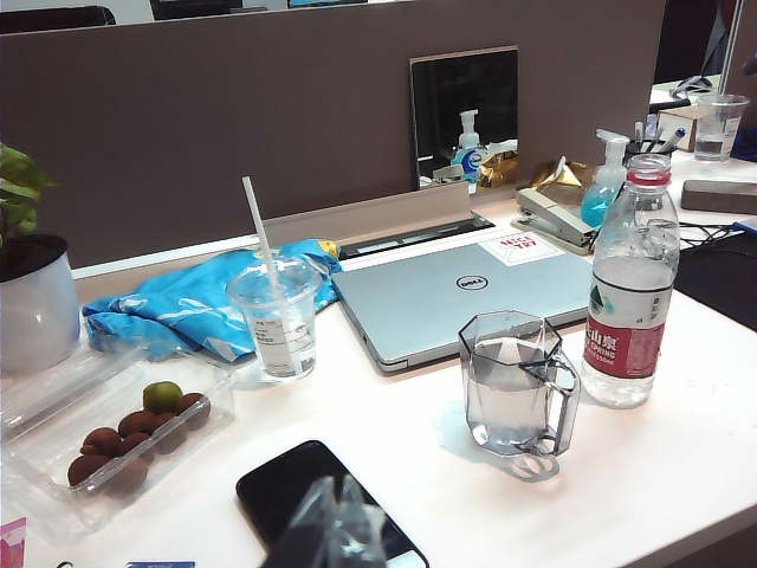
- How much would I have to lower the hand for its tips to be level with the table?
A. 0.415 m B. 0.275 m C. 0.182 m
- B
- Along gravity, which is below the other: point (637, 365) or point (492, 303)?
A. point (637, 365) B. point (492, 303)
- B
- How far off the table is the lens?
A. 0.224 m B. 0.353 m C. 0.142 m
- B
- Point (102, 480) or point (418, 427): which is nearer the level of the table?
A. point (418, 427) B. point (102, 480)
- A
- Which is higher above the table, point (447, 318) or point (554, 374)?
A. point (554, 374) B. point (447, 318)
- A
